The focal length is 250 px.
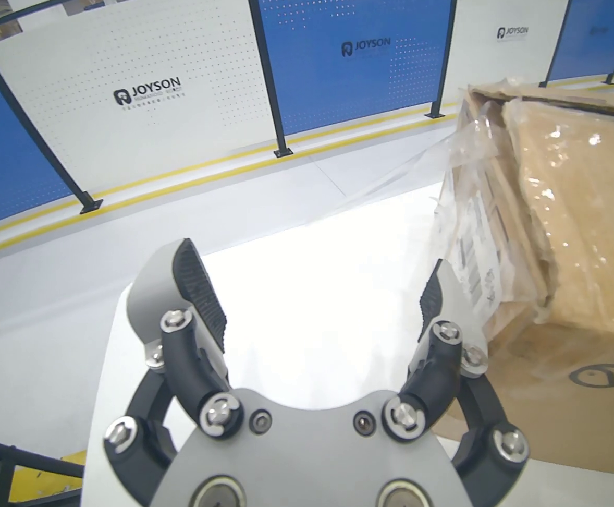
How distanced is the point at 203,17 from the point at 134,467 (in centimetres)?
198.8

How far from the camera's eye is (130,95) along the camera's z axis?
1.448 meters

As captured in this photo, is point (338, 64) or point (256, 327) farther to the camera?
point (338, 64)

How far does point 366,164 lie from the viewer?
174.0 centimetres

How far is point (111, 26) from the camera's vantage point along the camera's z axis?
120.9 cm

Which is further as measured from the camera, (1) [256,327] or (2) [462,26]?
(2) [462,26]

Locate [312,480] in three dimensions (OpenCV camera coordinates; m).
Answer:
(0.001, 0.047, 0.050)

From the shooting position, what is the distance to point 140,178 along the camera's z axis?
1810mm

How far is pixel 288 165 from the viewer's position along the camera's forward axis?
6.177ft

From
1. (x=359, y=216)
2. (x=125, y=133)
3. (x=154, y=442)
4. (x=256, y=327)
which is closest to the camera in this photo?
(x=154, y=442)

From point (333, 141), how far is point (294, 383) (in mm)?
2117

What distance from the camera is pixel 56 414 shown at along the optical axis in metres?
0.809

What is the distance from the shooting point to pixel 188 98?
1.584 m

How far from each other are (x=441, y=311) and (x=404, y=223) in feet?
0.848

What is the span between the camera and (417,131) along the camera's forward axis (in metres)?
1.999

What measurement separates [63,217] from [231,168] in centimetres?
123.9

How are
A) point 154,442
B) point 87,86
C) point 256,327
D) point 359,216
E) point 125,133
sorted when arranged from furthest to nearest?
point 125,133 > point 87,86 > point 359,216 > point 256,327 > point 154,442

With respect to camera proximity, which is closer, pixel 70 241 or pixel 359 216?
pixel 359 216

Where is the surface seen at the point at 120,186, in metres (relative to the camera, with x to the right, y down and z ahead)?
(-1.387, -0.497, 1.793)

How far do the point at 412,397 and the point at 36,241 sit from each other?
7.843 feet

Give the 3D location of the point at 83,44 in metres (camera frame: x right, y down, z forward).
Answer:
(-1.220, -1.136, 1.209)

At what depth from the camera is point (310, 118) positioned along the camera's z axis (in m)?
1.912

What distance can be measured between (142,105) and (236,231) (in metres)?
1.055
